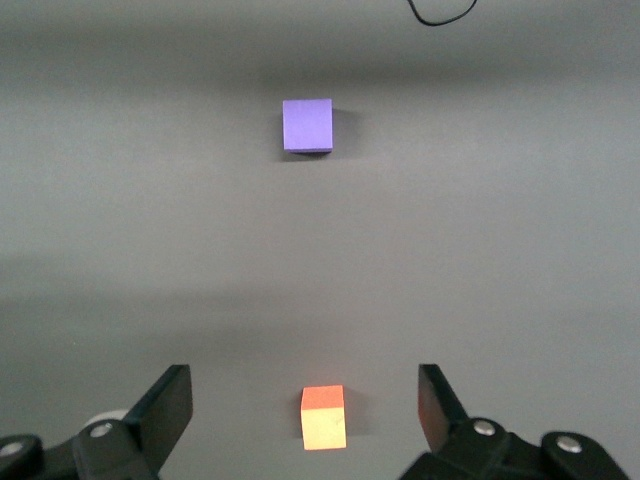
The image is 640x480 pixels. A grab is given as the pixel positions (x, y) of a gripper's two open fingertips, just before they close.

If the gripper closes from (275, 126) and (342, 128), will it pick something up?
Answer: Yes

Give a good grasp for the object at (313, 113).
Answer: [[278, 128], [339, 128]]

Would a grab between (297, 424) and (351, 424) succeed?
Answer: Yes

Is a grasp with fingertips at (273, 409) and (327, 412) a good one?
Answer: No

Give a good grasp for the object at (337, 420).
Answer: [[297, 416], [351, 415]]

